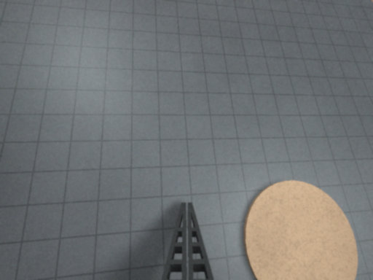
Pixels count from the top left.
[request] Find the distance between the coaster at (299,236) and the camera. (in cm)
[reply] The coaster at (299,236) sits about 16.3cm away.
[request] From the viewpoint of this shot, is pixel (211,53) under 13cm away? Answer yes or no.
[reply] no
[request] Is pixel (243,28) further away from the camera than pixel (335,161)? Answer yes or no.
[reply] yes
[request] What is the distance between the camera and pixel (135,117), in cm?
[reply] The camera is 17.7cm from pixel (135,117).
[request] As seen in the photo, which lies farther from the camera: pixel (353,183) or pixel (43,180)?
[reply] Pixel (353,183) is the farther one.
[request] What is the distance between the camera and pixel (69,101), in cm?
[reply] The camera is 17.3cm from pixel (69,101).
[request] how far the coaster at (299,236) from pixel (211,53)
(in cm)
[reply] roughly 18.3cm
